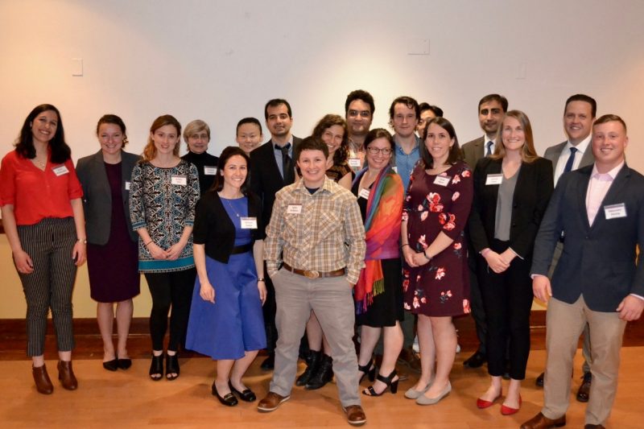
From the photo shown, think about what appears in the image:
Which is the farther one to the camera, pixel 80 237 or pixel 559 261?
pixel 80 237

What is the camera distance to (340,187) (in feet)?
9.49

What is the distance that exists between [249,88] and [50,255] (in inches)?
85.5

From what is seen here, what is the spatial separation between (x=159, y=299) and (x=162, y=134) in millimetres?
1093

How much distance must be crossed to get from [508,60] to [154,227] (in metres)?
3.46

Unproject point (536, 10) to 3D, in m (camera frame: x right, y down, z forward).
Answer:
(1.95, -1.85, 4.65)

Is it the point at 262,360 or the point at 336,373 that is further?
the point at 262,360

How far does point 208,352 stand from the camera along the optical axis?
9.90ft

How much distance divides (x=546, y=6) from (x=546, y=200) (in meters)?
2.68

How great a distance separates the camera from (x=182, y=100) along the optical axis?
450cm

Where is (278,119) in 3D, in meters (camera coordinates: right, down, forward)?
(-0.31, -0.67, 3.60)

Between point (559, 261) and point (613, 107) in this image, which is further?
point (613, 107)

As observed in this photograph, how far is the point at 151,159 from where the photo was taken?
11.0 ft

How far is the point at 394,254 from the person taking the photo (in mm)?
3053

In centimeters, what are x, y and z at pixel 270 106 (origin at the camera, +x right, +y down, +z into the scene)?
(-36, -77, 364)

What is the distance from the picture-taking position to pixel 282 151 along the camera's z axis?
3609 millimetres

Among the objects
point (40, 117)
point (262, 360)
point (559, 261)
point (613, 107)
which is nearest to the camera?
point (559, 261)

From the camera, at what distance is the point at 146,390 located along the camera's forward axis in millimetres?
3340

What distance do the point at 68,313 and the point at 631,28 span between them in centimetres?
529

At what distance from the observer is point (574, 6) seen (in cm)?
468

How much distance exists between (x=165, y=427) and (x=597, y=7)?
495 cm

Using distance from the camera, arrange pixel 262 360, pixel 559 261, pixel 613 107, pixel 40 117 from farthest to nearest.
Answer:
pixel 613 107, pixel 262 360, pixel 40 117, pixel 559 261

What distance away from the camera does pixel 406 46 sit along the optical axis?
4.60 metres
